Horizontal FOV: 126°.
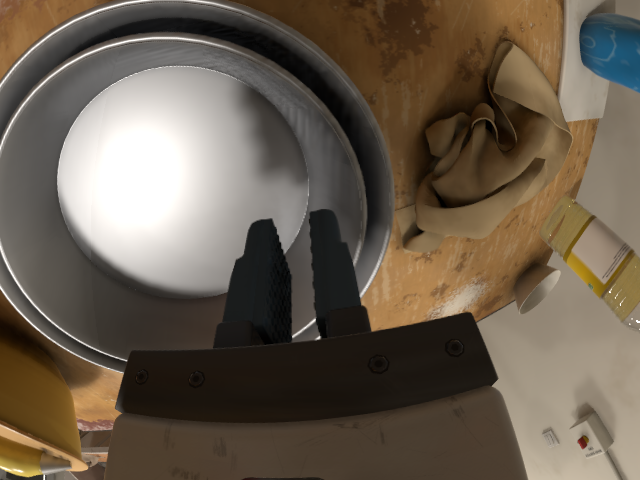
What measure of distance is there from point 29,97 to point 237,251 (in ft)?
0.52

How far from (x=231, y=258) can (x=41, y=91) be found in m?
0.16

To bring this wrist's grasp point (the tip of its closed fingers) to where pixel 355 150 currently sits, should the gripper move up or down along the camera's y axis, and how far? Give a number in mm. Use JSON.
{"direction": "up", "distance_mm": 46}

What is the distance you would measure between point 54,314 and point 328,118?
0.18 metres

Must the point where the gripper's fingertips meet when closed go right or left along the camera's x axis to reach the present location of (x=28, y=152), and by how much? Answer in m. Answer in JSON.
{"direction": "left", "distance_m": 0.126}

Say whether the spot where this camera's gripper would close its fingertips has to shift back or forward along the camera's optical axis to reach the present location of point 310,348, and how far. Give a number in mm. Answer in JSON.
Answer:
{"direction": "back", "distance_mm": 67}

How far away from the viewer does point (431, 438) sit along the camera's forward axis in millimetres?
44

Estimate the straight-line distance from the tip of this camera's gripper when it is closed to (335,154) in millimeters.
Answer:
45

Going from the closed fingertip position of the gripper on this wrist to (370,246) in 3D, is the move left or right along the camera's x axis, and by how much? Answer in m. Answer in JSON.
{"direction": "right", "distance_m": 0.037}

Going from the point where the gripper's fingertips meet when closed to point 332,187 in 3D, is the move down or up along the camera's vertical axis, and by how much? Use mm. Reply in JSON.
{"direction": "up", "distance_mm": 31}

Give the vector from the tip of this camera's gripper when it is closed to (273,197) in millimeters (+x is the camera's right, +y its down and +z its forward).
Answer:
(-20, -30, 47)

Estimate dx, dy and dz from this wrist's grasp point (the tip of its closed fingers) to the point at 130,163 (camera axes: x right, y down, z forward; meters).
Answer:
(-0.097, -0.046, 0.005)

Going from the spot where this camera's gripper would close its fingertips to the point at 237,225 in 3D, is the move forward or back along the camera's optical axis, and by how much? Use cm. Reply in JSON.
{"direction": "forward", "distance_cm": 5.2}

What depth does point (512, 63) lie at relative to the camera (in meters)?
0.16

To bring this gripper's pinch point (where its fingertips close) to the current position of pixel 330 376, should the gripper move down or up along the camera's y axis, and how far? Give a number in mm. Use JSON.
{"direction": "down", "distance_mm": 26}

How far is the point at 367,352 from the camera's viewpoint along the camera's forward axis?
0.201ft

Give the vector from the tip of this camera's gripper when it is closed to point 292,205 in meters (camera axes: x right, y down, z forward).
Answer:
(-0.008, -0.026, 0.055)

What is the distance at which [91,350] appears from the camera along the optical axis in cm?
14.4

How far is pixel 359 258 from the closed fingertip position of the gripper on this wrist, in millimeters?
50

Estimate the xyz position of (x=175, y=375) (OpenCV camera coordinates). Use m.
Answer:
(-0.036, 0.034, 0.062)
